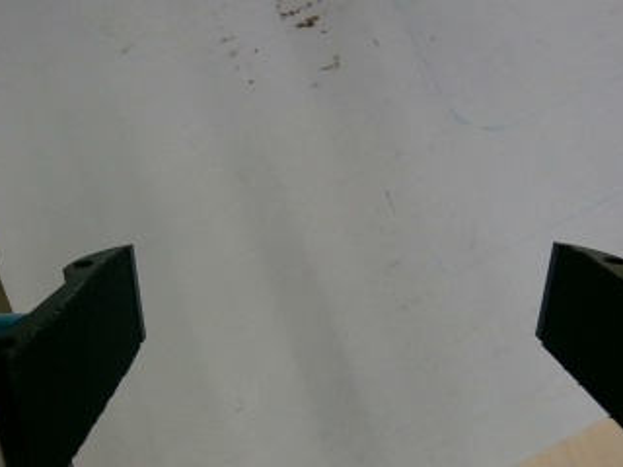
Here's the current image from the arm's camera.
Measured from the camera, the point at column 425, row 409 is 26.2 cm away.
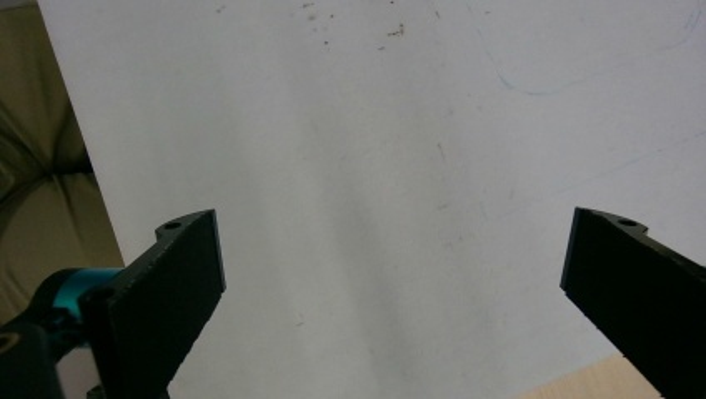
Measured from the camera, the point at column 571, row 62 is 27.6 cm away.
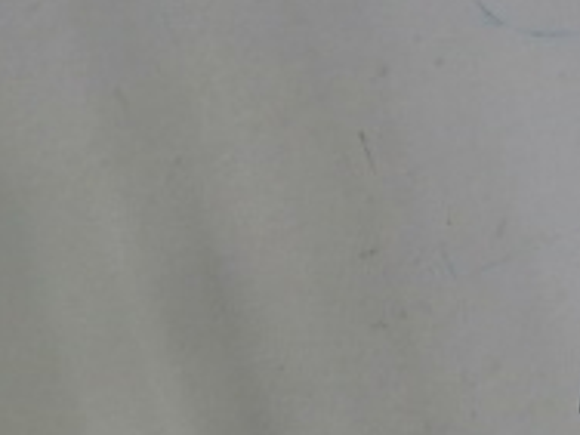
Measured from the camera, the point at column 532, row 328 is 26.8 cm away.
